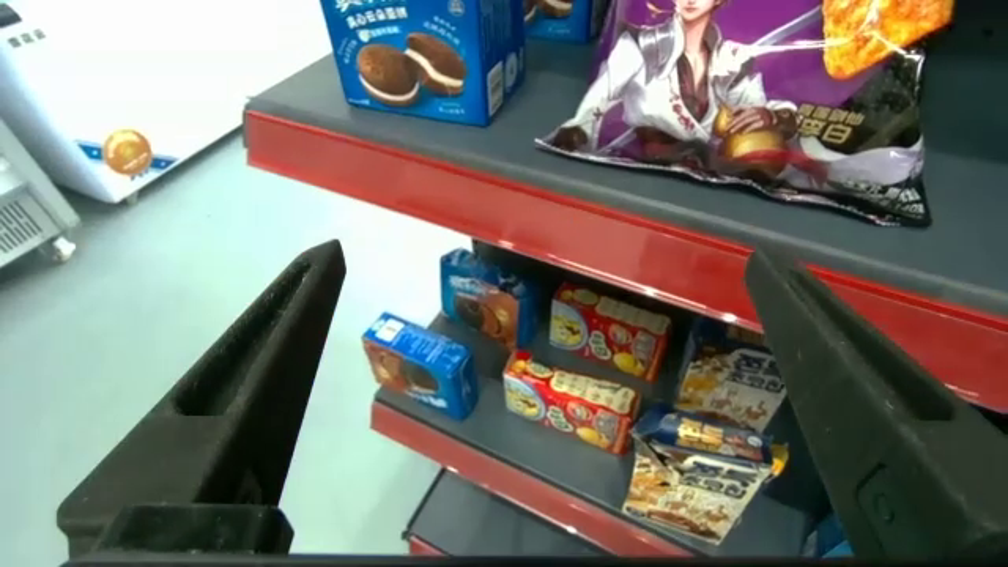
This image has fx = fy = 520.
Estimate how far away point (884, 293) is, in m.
0.243
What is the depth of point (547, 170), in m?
0.303
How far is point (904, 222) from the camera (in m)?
0.262
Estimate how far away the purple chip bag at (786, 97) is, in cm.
24.3
